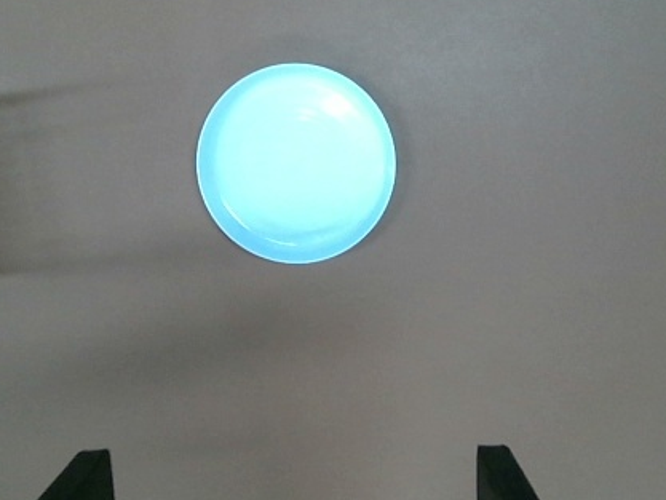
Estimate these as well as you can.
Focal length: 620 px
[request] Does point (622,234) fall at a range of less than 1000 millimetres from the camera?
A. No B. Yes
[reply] B
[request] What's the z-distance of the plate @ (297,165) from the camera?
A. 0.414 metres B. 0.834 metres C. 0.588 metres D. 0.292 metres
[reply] C
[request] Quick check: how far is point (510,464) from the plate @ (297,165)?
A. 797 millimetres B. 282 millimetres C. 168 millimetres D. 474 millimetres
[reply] D
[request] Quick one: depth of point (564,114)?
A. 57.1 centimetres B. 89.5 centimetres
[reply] A
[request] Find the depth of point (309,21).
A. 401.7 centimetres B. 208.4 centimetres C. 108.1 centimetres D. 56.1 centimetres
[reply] D
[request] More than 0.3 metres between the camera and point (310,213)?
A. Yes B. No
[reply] A
